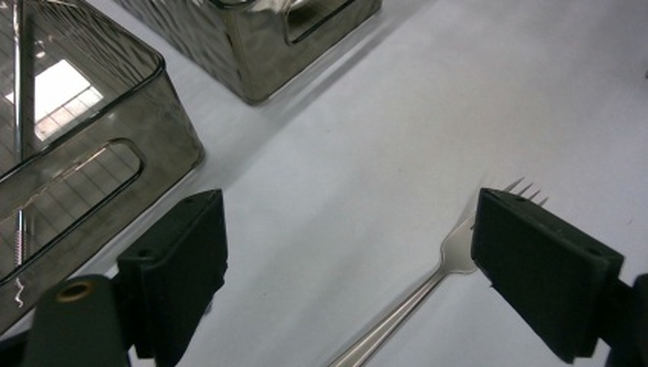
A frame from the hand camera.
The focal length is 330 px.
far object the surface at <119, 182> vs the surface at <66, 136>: the surface at <119, 182>
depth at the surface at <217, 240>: 3 inches
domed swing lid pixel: not in this picture
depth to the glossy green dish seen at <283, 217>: not in frame
